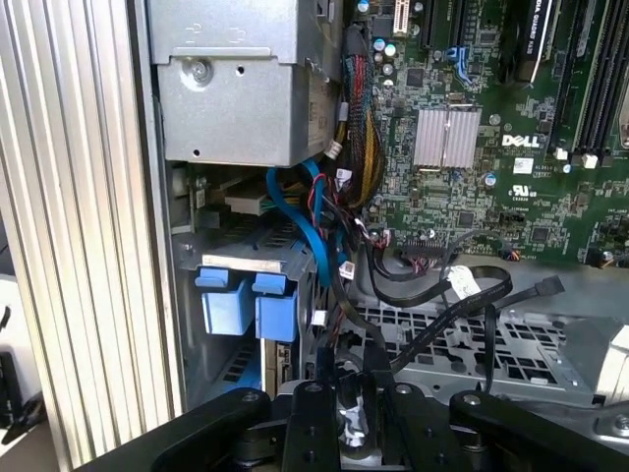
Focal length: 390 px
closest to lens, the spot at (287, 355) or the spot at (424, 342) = spot at (424, 342)
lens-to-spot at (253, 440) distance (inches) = 4.0
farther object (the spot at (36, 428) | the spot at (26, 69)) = spot at (36, 428)
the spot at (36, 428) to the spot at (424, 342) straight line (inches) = 27.7
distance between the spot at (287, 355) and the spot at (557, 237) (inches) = 9.1
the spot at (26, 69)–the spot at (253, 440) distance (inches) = 16.4
